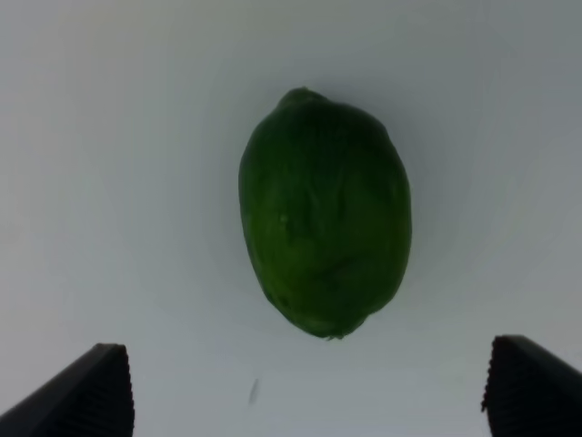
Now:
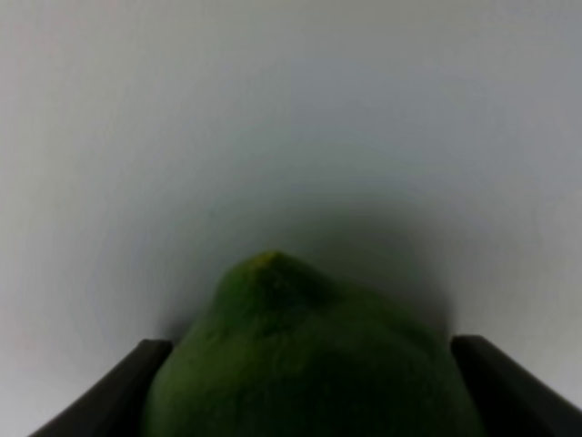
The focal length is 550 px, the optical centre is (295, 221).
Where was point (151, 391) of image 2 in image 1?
on the gripper
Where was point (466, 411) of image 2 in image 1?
on the gripper
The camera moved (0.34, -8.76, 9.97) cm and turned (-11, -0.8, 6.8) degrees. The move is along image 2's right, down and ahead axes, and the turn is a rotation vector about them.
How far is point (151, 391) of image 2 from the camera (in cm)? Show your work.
Match in image 1: it moves with the camera, so can't triangulate
Depth ≈ 10.1 cm
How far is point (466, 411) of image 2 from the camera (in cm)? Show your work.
Match in image 1: it moves with the camera, so can't triangulate
Depth ≈ 9.4 cm
